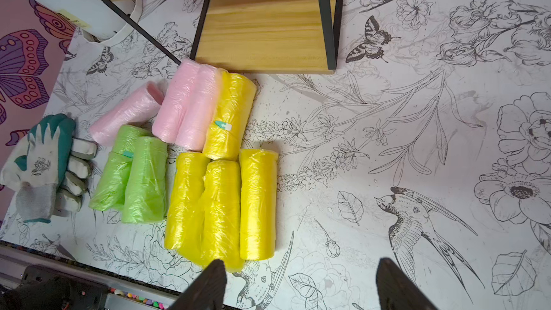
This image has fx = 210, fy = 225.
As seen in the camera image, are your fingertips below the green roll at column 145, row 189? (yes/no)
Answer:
Yes.
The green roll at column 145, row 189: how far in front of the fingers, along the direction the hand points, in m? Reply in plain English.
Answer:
The approach depth from the fingertips to the green roll at column 145, row 189 is about 0.221 metres.
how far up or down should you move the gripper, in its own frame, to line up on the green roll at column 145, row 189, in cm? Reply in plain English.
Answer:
The gripper's vertical error to the green roll at column 145, row 189, expressed in its own frame, is 12.2 centimetres down.
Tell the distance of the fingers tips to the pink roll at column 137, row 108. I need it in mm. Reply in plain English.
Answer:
The gap between the jaw tips and the pink roll at column 137, row 108 is about 445 millimetres.
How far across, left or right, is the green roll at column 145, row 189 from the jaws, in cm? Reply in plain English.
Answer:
Compared with the fingertips, the green roll at column 145, row 189 sits off to the side by 25.4 centimetres to the left.
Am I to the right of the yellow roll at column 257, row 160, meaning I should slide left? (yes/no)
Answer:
Yes.
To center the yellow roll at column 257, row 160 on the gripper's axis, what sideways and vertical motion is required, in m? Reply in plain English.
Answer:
The sideways and vertical offset from the gripper's axis to the yellow roll at column 257, row 160 is 0.064 metres to the left and 0.065 metres down.
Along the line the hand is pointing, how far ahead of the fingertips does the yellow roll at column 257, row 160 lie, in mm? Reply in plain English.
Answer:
Only counting the approach direction, the yellow roll at column 257, row 160 is forward of the fingertip plane by 210 millimetres.
